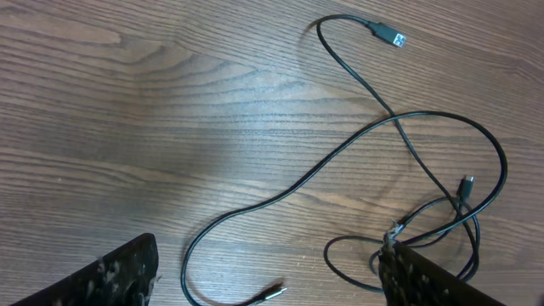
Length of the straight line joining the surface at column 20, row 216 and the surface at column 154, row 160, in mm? approx. 130 millimetres
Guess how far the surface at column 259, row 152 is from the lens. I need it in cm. approx. 30.3 centimetres
